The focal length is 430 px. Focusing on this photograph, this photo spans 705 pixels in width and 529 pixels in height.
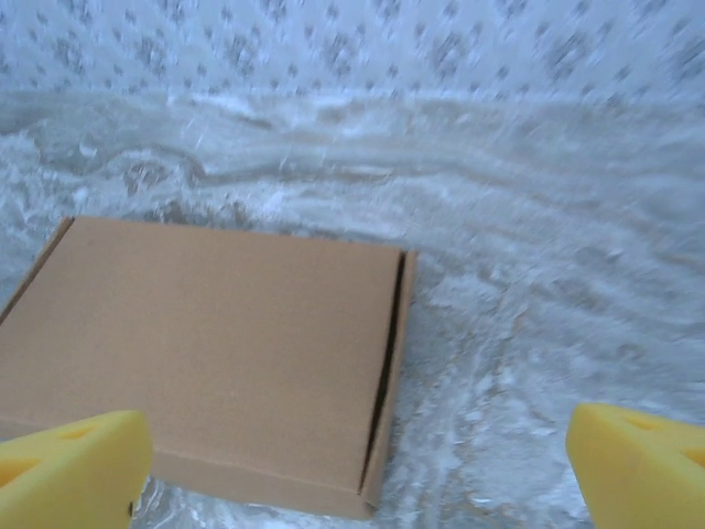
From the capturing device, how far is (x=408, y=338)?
1.043 feet

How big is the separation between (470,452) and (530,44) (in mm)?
379

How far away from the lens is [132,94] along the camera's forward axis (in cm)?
53.4

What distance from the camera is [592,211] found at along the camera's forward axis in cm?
36.0

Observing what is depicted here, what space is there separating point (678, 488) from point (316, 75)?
0.504m

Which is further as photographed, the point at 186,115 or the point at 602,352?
the point at 186,115

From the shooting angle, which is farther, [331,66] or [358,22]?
[331,66]

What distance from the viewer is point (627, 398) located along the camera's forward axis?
0.912ft

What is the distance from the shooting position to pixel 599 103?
0.432 metres

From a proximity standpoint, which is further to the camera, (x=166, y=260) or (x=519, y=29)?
(x=519, y=29)

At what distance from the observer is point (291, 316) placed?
0.274 metres

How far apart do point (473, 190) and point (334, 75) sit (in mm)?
221

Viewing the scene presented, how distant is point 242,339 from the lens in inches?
10.57

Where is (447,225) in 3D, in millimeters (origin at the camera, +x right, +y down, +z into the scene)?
(80, -34, 370)

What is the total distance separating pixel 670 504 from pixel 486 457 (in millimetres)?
223

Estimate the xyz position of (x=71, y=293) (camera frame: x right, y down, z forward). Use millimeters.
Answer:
(-202, 20, 304)

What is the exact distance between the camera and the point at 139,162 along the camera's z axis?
0.460 m

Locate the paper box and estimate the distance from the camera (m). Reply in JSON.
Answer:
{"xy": [210, 353], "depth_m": 0.266}
